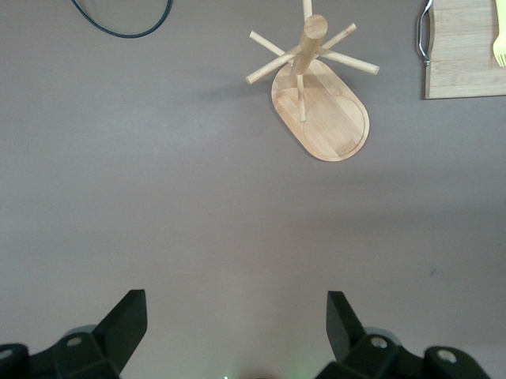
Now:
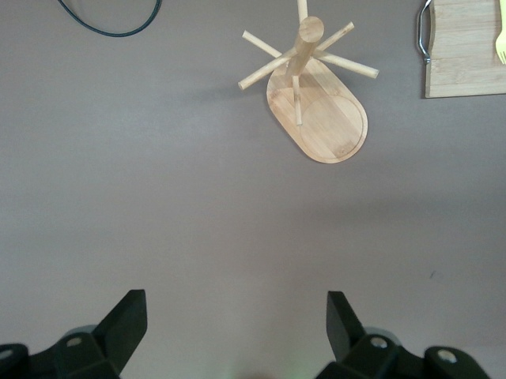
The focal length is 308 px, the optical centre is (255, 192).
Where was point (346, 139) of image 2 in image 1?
[348, 138]
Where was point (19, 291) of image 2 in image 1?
[26, 284]
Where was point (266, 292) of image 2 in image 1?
[268, 288]
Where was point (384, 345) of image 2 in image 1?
on the gripper
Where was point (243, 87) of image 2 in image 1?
[250, 81]
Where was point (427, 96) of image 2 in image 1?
[427, 97]
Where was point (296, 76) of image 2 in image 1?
[300, 75]
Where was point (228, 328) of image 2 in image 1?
[230, 323]
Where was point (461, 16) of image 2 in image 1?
[459, 20]
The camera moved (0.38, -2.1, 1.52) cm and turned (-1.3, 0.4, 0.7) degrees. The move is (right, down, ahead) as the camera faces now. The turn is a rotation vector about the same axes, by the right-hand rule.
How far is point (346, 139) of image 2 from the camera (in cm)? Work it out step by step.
In image 1: (348, 138)
Lens distortion: small
With the camera's turn undone = (348, 138) rotated by (1.3, -0.4, -0.7) degrees = (345, 130)
Shift in y = 130 − 139 = -9 px, too small to triangulate
Depth by eye ≈ 58.4 cm
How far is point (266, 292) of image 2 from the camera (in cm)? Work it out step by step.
In image 1: (268, 288)
Lens distortion: small
With the camera's turn undone = (268, 288) rotated by (1.3, -0.4, -0.7) degrees = (267, 280)
Shift in y = 280 − 292 = -12 px
Pixels from centre = 280 − 192 = 88 px
Depth = (focal length × move down − pixels from centre × move ahead) ÷ shift = (308 × (-2.1) − 88 × 1.52) ÷ (-12) = (-646.8 − 133.76) ÷ (-12) = -780.56 ÷ (-12) = 65.0 cm
